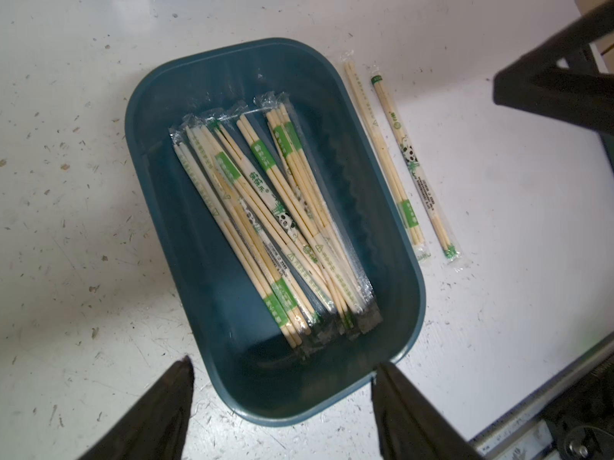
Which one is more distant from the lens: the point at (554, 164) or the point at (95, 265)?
The point at (554, 164)
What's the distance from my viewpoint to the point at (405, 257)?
20.6 cm
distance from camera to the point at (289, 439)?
22.2 cm
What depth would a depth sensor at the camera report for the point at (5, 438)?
16.6 cm
